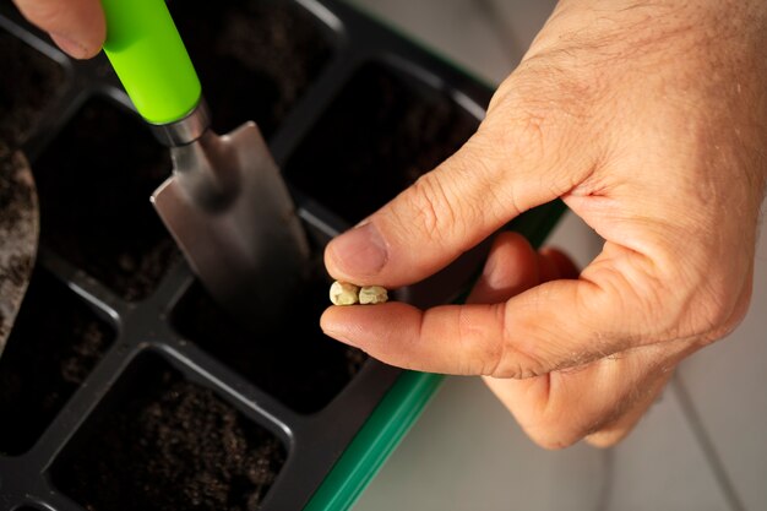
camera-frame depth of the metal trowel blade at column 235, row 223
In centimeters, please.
Approximately 50.0 centimeters.
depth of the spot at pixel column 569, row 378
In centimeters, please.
Approximately 48.4 centimeters.
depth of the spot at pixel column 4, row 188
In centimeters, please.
Approximately 50.6 centimeters.
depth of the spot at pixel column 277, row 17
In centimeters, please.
Approximately 57.0 centimeters.
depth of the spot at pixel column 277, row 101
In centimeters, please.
Approximately 56.2 centimeters.
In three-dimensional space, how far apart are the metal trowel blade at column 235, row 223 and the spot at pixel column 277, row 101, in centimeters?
It comes to 7.8 centimeters.
